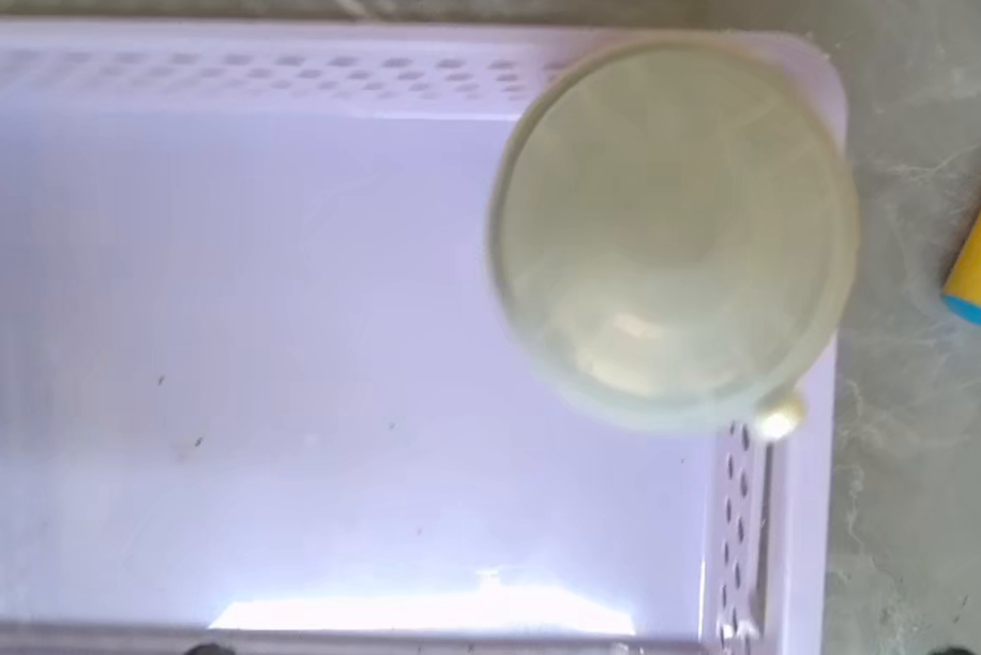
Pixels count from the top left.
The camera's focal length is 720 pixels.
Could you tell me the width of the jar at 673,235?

6.4cm.

